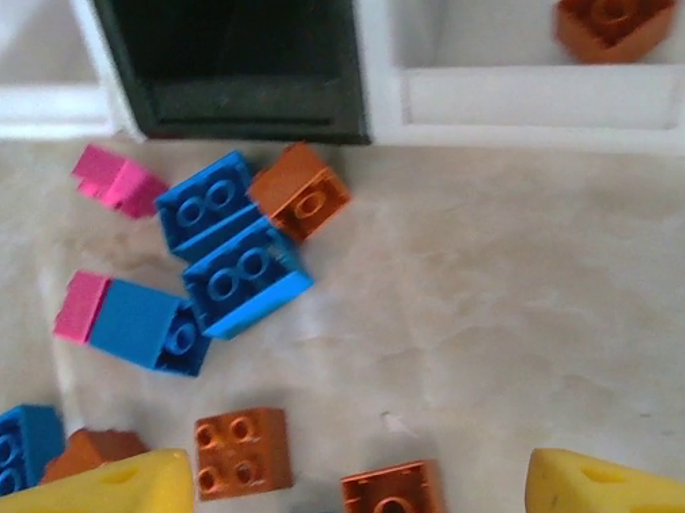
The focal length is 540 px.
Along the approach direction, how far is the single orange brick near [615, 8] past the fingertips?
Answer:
6.2 in
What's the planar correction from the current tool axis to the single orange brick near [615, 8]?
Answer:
right: 3.9 in and up: 3.0 in
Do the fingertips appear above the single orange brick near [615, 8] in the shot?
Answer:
no
